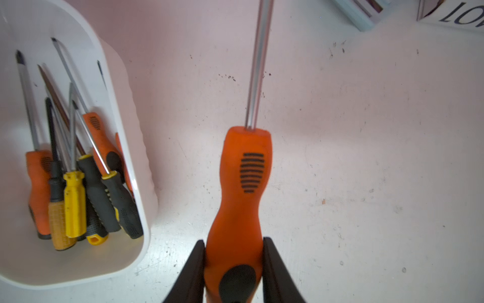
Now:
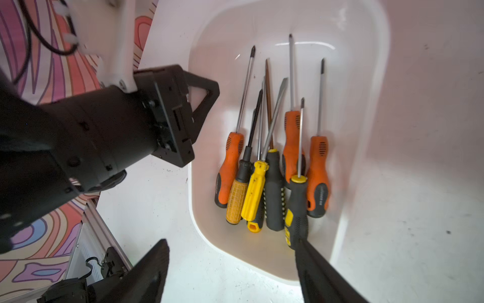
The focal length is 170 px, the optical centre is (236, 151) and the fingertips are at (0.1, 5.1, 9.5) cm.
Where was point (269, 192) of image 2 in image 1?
[94, 198]
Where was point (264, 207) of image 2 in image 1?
[97, 214]
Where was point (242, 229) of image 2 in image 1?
[83, 248]
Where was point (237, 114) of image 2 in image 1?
[29, 130]
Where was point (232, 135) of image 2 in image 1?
[28, 156]
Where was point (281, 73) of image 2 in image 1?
[64, 77]
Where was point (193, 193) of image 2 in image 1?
out of view
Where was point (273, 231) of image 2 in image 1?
[115, 233]
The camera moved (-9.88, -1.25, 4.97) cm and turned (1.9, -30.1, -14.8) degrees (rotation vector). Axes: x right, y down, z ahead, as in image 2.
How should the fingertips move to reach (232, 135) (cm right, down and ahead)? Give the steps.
Match in image 1: (28, 156)
Lens distortion: small
With the camera's turn undone = (28, 156) rotated by (-1.9, 30.1, 14.8) degrees = (174, 132)
Disparity in x = 174 − 232 = -58 px
Pixels from centre = 174 − 236 = -62 px
Depth = (focal length × move right − pixels from centre × move ahead) / disparity = (170 × (-9.88) − (-62) × 4.97) / (-58) = (-1679.6 − (-308.14)) / (-58) = -1371.46 / (-58) = 23.6 cm
Right of the camera ≈ -0.5 cm
Down from the camera ≈ -2.0 cm
Offset = (right, down, depth) − fingertips = (-0.5, -2.0, 23.6) − (0.1, 5.1, 9.5) = (-0.6, -7.1, 14.1) cm
Would closing now pinch that exact spot? no
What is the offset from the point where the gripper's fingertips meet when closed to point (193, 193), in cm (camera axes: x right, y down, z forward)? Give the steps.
Match in image 1: out of view, so can't triangulate
Estimated depth ≈ 22.6 cm
Right of the camera ≈ -5.7 cm
Down from the camera ≈ 5.2 cm
Offset = (right, down, depth) − fingertips = (-5.7, 5.2, 22.6) − (0.1, 5.1, 9.5) = (-5.8, 0.1, 13.1) cm
Would closing now pinch that exact spot? no
